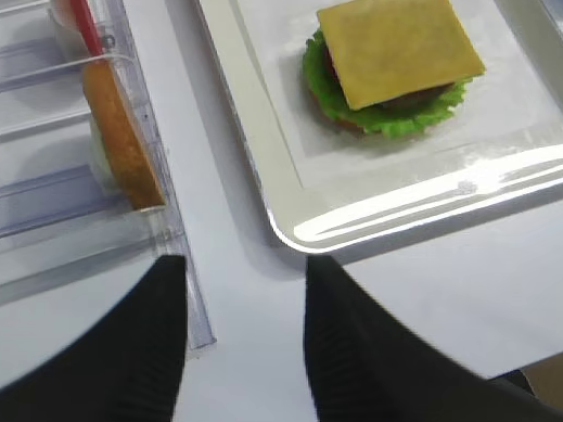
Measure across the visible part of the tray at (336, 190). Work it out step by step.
True size ≈ 25.2 cm
Edges: (232, 102), (543, 6)
Size in pixels = √((543 − 232)² + (102 − 6)²) = 325 px
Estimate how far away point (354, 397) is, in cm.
7.8
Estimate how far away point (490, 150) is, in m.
0.39
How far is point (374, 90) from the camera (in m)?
0.35
